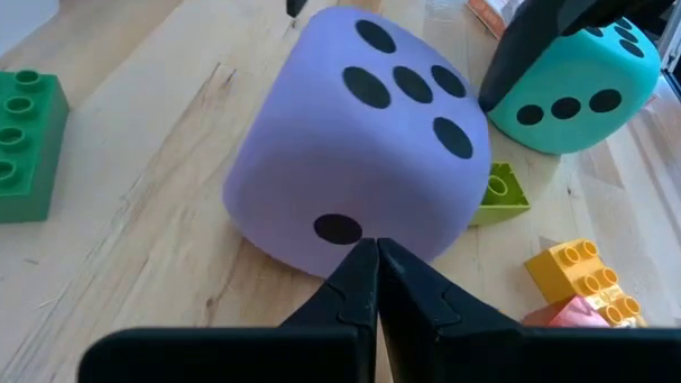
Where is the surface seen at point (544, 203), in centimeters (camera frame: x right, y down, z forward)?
(13.6, 0.8, 23.8)

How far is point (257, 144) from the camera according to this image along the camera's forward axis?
0.112 metres

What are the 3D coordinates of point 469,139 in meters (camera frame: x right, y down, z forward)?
(0.044, -0.017, 0.122)

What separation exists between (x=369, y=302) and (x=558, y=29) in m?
0.132

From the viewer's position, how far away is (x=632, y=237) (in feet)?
0.803

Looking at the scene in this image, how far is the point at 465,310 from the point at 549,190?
0.223m

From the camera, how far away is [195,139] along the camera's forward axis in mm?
187

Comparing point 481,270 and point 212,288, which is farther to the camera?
point 481,270

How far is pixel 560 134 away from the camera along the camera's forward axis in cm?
24.9

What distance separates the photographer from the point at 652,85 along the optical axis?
21.4 cm

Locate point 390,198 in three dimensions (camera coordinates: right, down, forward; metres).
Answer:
(0.016, 0.002, 0.112)

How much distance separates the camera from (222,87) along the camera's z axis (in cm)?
21.3

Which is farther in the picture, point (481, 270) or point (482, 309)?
point (481, 270)

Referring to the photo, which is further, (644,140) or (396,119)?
(644,140)

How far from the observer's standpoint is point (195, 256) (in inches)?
6.08

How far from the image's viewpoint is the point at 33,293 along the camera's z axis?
13.1 cm

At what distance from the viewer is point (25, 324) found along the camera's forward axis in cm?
12.5

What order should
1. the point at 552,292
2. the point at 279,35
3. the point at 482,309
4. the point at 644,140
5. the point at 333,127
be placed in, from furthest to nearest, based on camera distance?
the point at 644,140 → the point at 279,35 → the point at 552,292 → the point at 333,127 → the point at 482,309

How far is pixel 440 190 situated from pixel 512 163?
169 millimetres

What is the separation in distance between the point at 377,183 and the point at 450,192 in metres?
0.023

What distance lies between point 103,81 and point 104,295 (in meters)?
0.117

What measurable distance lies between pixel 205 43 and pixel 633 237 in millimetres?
315

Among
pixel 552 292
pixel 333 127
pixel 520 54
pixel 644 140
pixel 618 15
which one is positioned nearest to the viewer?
pixel 333 127
